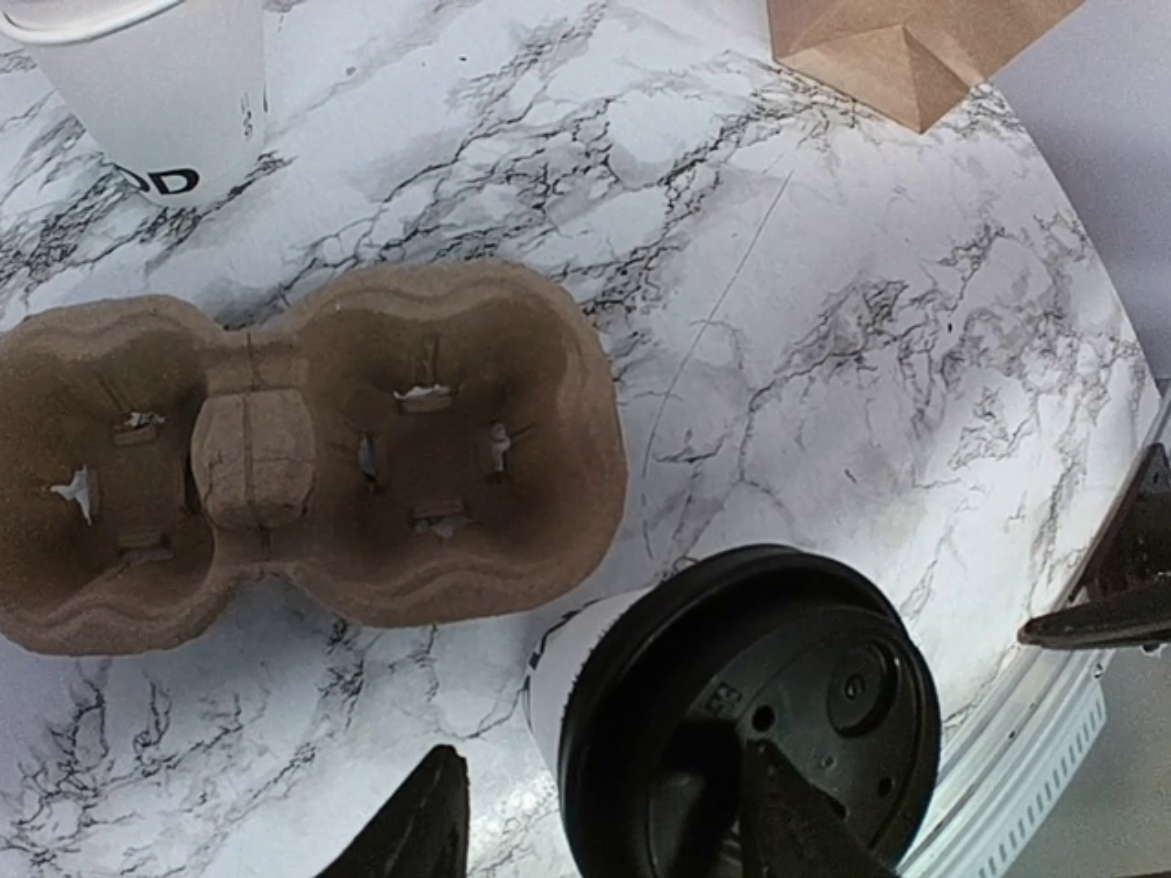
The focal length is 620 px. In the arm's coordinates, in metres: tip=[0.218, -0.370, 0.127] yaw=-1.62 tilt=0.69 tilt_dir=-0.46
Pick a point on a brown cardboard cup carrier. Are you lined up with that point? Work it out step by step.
Brown cardboard cup carrier: pixel (405, 449)
Where the gripper would land if lowered vertically: (602, 772)
Gap right in the image ≈ -0.033 m
Gap up in the image ≈ 0.075 m
Image right, in the arm's axes = (cos(yaw), sin(yaw)) = (cos(-1.62), sin(-1.62)) = (-0.049, -0.999)
Image up, in the arm's axes = (-sin(yaw), cos(yaw)) = (0.999, -0.049)
Move = gap right × image right + gap up × image up = -0.033 × (-0.049, -0.999) + 0.075 × (0.999, -0.049) = (0.077, 0.029) m
Target = tip + move = (0.218, -0.370) + (0.077, 0.029) = (0.295, -0.341) m
Length of the move = √(0.077² + 0.029²) = 0.082 m
Lined up (within 0.02 m)? 0.082 ≥ 0.02, so no
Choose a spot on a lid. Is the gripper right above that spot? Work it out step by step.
Lid: pixel (774, 644)
Where the gripper would land if lowered vertically: (602, 772)
Gap right in the image ≈ 0.027 m
Gap up in the image ≈ 0.021 m
Image right, in the arm's axes = (cos(yaw), sin(yaw)) = (cos(-1.62), sin(-1.62)) = (-0.049, -0.999)
Image up, in the arm's axes = (-sin(yaw), cos(yaw)) = (0.999, -0.049)
Move = gap right × image right + gap up × image up = 0.027 × (-0.049, -0.999) + 0.021 × (0.999, -0.049) = (0.020, -0.028) m
Target = tip + move = (0.218, -0.370) + (0.020, -0.028) = (0.238, -0.398) m
Length of the move = √(0.020² + (-0.028)²) = 0.034 m
Lined up (within 0.02 m)? 0.034 ≥ 0.02, so no
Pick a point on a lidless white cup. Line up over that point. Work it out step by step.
Lidless white cup: pixel (160, 77)
Where the gripper would land if lowered vertically: (602, 772)
Gap right in the image ≈ -0.118 m
Gap up in the image ≈ 0.165 m
Image right, in the arm's axes = (cos(yaw), sin(yaw)) = (cos(-1.62), sin(-1.62)) = (-0.049, -0.999)
Image up, in the arm's axes = (-sin(yaw), cos(yaw)) = (0.999, -0.049)
Move = gap right × image right + gap up × image up = -0.118 × (-0.049, -0.999) + 0.165 × (0.999, -0.049) = (0.171, 0.110) m
Target = tip + move = (0.218, -0.370) + (0.171, 0.110) = (0.389, -0.260) m
Length of the move = √(0.171² + 0.110²) = 0.203 m
Lined up before the move (within 0.02 m)? 0.203 ≥ 0.02, so no
